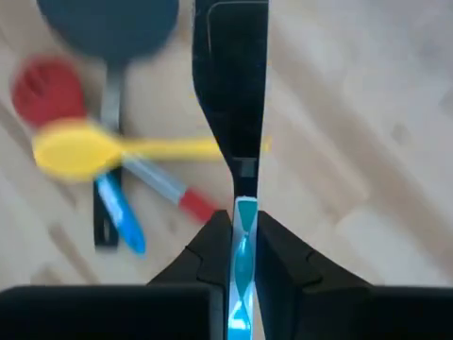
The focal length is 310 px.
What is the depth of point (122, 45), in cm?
28.7
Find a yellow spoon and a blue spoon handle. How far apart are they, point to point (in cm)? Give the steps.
Yellow spoon: at (77, 151), depth: about 25.1 cm
Blue spoon handle: at (128, 227), depth: about 25.7 cm
Difference in the image plane: about 7.4 cm
Depth difference = 25.7 - 25.1 = 0.6 cm
Total distance = sqrt(difference in the image plane^2 + depth difference^2) = sqrt(7.4^2 + 0.6^2) = 7.4 cm
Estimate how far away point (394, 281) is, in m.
0.286
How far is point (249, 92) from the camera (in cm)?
7.8
